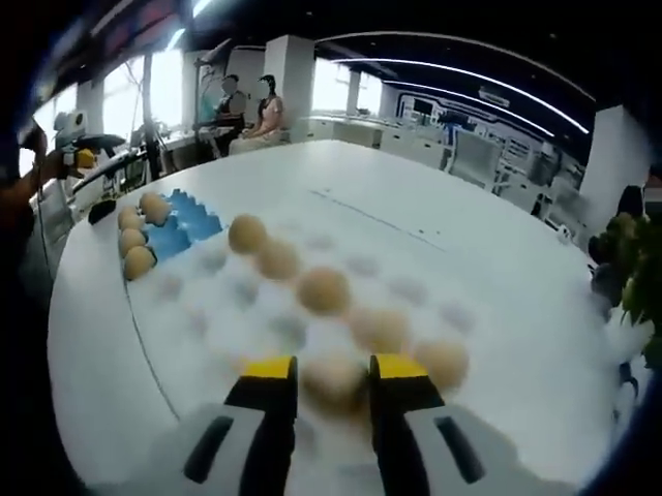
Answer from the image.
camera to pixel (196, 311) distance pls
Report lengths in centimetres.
approximately 14.5 centimetres
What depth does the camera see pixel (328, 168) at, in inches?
approximately 22.0 inches
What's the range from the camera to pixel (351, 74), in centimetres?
approximately 485.8 centimetres
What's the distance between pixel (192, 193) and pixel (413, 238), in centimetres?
approximately 45.1 centimetres
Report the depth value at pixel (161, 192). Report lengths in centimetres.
approximately 40.2 centimetres
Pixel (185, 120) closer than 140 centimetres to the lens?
no
